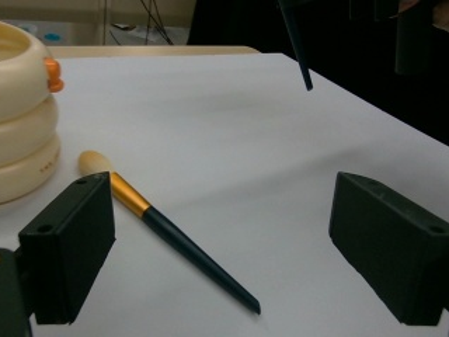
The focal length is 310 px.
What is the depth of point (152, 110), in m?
0.36
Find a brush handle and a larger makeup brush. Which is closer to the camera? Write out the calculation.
Brush handle: pixel (163, 228), depth ≈ 21.9 cm
Larger makeup brush: pixel (93, 163), depth ≈ 24.7 cm
Comparison: 21.9 < 24.7
Closer to the camera: brush handle
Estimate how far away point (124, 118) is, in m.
0.34
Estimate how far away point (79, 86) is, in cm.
36.9
